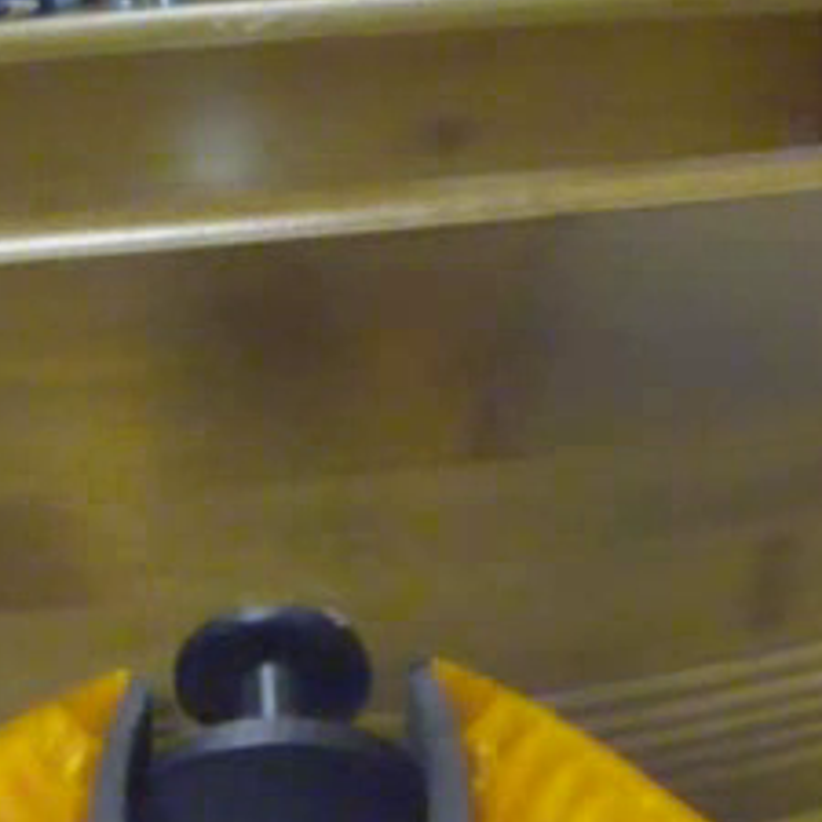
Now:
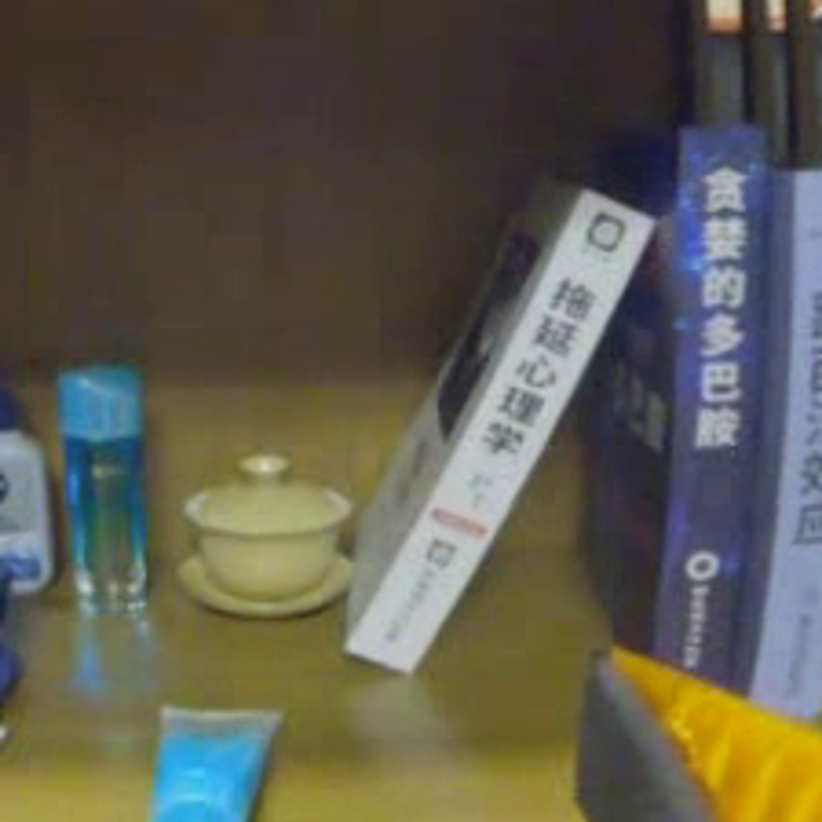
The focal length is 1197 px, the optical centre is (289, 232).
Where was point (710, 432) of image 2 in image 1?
out of view
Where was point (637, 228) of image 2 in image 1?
out of view
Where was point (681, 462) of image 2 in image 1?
out of view
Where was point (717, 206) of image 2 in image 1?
out of view
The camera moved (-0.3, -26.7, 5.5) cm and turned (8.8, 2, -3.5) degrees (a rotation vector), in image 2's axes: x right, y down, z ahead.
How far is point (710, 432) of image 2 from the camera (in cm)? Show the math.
In image 1: out of view, so can't triangulate
Estimated depth ≈ 43.6 cm
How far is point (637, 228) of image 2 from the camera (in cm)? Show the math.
In image 1: out of view, so can't triangulate
Estimated depth ≈ 47.1 cm
